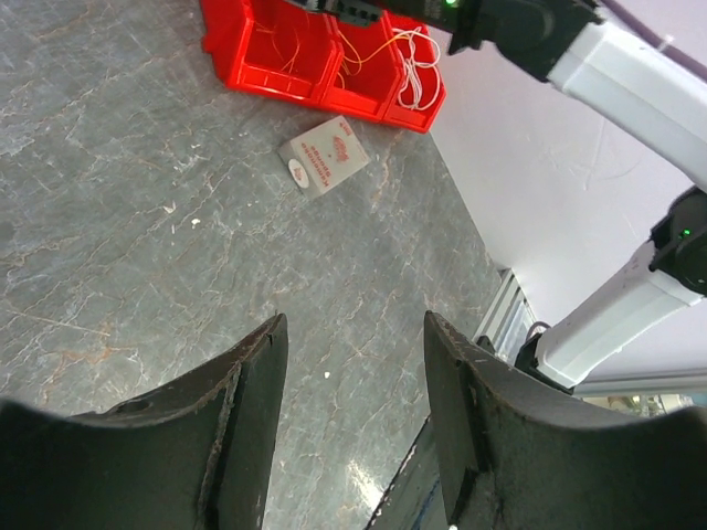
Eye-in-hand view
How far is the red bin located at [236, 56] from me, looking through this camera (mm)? It's 406 mm away.
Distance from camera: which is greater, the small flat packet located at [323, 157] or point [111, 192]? It would be the small flat packet located at [323, 157].
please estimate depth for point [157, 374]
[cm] 33.3 cm from the camera.
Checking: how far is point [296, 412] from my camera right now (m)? Approximately 0.417 m.
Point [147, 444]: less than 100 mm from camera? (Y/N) Y
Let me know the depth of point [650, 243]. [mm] About 426 mm.
